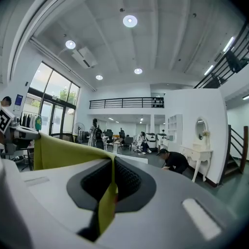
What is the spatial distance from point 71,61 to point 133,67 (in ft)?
14.922

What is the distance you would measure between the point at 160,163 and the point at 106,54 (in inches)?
266.93

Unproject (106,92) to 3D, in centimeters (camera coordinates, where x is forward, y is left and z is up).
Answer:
(593.6, 154.5, 278.1)

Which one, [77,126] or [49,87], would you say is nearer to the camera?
[49,87]

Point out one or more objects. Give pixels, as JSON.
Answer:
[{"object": "cloth", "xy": [63, 152]}]

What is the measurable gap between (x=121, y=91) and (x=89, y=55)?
3.486 metres

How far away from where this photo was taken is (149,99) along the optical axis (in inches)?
208.85

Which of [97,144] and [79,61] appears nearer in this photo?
[97,144]

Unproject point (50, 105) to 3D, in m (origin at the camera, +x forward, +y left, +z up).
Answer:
(3.018, 4.323, 1.088)

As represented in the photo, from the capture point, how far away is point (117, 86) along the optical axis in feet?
18.998

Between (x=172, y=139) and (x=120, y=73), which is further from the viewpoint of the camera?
(x=120, y=73)

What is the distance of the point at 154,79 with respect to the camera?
203.19 inches

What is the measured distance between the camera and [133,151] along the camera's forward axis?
4017 millimetres

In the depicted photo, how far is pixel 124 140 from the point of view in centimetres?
409.8

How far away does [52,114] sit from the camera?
3.185 meters

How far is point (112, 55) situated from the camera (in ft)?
12.535

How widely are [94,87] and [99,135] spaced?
18.146ft

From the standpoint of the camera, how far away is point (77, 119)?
4871 mm
